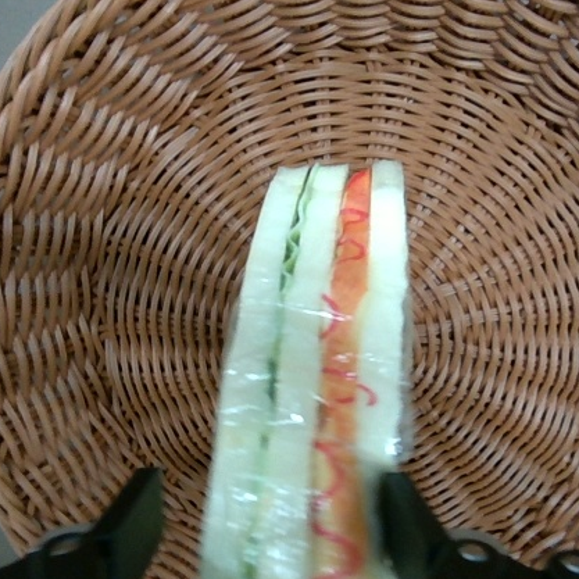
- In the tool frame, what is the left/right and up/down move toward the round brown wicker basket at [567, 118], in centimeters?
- right by 10.6 cm / up by 11.8 cm
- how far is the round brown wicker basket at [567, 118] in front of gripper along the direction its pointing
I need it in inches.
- 2.2 in
